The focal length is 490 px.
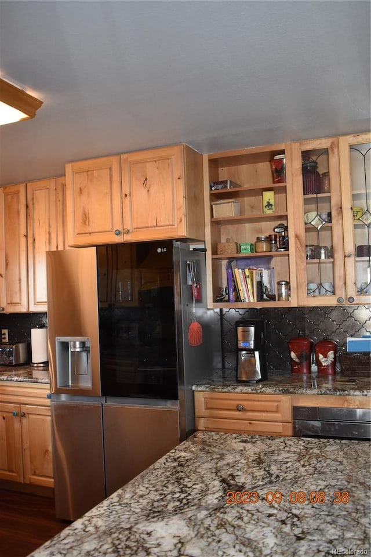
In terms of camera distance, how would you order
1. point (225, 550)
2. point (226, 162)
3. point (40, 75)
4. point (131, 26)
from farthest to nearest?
point (226, 162) > point (40, 75) > point (131, 26) > point (225, 550)

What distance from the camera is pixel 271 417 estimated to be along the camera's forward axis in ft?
9.59

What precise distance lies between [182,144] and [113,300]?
108cm

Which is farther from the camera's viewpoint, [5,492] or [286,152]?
[5,492]

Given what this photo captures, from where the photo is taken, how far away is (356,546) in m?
1.05

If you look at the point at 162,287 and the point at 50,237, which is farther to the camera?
the point at 50,237

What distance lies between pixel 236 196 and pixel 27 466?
8.31ft

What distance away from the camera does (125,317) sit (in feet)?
10.2

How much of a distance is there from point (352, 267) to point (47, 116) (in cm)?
199

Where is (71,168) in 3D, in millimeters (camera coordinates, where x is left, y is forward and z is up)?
(796, 3400, 768)

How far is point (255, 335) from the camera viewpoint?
10.2 ft

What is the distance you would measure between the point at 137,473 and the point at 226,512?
1905 millimetres

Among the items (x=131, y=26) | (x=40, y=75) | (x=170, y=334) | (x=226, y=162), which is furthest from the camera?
(x=226, y=162)

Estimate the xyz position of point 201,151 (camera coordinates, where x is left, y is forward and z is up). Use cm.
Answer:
(-11, 331, 87)

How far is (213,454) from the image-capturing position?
1.65m

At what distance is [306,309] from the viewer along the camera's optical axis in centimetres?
344

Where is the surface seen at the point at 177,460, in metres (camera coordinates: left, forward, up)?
(0.03, 1.61, -0.60)

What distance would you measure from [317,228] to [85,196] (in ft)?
5.16

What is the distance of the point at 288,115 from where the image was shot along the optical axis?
8.82 ft

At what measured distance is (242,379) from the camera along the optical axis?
3115mm

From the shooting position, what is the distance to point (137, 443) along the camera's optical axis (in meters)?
3.03

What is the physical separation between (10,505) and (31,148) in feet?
8.30

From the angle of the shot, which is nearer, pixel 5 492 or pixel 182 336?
pixel 182 336
